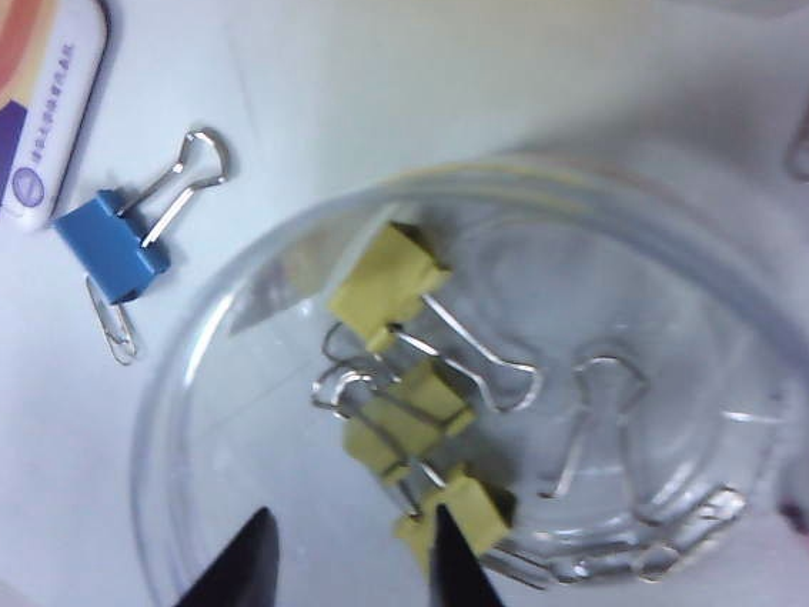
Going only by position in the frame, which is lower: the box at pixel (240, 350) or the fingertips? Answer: the fingertips
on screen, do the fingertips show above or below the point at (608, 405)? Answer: below
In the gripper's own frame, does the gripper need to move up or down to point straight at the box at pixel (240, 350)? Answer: down
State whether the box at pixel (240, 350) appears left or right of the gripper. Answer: left
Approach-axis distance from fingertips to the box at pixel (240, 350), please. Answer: 6.8 cm
